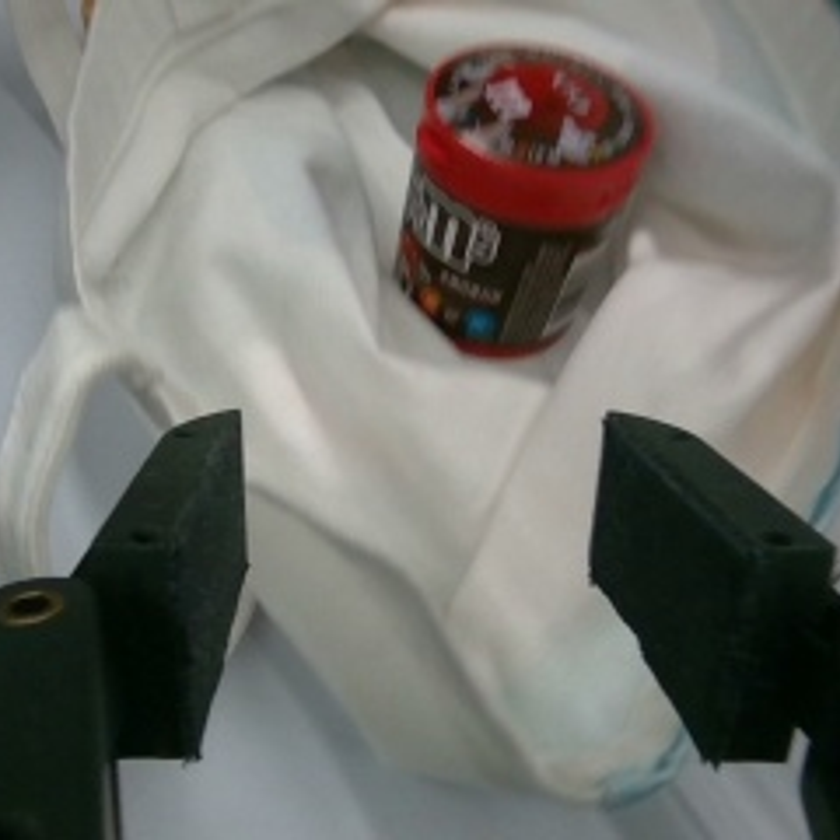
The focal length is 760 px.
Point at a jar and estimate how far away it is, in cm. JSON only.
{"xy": [523, 201], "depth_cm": 19.8}
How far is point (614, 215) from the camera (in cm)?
21.0
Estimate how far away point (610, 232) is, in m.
0.217
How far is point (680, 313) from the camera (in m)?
0.195
